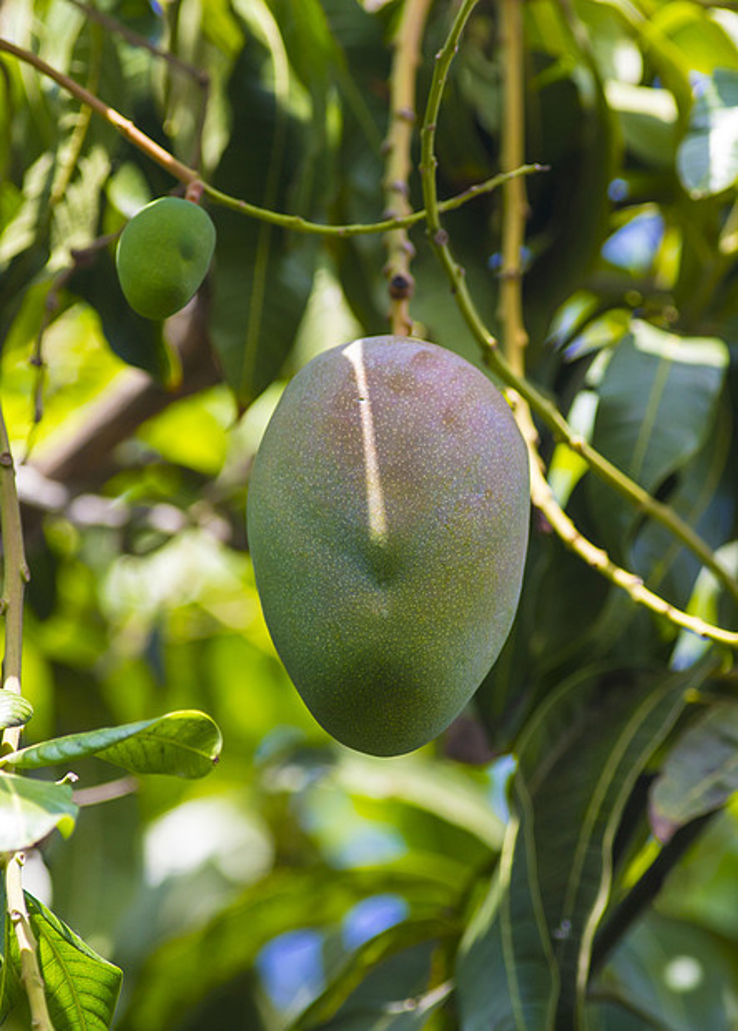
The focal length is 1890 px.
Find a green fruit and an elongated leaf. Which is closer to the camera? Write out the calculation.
Green fruit: pixel (388, 536), depth ≈ 52.7 cm
Elongated leaf: pixel (590, 800), depth ≈ 70.3 cm
Compare the depths: 52.7 < 70.3
Answer: green fruit
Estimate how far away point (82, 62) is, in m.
0.734
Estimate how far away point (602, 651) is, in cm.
75.1
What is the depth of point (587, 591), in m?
0.739
